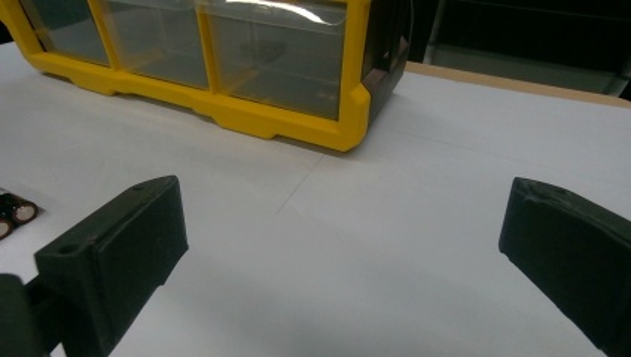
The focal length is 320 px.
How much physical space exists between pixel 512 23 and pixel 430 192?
5.066 feet

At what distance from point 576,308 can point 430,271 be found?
4.23 inches

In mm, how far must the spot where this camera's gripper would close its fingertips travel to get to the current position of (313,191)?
112

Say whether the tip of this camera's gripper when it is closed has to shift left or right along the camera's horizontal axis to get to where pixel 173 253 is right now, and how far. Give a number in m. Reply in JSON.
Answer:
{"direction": "left", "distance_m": 0.044}

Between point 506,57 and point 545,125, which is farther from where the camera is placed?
point 506,57

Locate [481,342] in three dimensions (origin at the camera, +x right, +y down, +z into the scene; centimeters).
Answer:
(7.6, 7.5, 14.6)

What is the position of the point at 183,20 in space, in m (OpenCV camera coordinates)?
(-0.102, -0.123, 0.250)

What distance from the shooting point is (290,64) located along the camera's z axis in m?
0.236

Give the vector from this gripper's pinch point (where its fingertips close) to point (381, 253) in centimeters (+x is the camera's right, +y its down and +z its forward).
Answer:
(2.9, 3.6, 7.2)

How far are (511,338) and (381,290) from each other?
61 mm

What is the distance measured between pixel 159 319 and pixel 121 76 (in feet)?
0.840

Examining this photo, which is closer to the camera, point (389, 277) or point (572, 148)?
point (389, 277)

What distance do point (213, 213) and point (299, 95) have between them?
0.109 metres

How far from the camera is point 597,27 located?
1260 millimetres

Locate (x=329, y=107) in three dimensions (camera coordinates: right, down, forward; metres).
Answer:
(0.011, -0.053, 0.241)

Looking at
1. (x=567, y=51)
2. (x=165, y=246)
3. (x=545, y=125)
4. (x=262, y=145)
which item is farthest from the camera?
(x=567, y=51)

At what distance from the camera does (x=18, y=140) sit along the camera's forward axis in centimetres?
26.3

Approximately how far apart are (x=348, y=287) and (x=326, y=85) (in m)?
0.140

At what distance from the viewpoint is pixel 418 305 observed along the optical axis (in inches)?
6.28

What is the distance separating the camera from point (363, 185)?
22.9 centimetres

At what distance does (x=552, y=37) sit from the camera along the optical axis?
1.342m

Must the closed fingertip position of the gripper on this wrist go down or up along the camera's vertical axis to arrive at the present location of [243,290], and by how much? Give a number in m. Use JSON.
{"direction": "down", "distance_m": 0.050}

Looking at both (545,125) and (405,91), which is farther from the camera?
(405,91)

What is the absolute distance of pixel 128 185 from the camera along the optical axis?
22.3 cm

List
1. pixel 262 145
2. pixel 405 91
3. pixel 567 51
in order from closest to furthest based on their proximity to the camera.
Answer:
1. pixel 262 145
2. pixel 405 91
3. pixel 567 51

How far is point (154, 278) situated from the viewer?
0.073m

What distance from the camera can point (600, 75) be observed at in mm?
1315
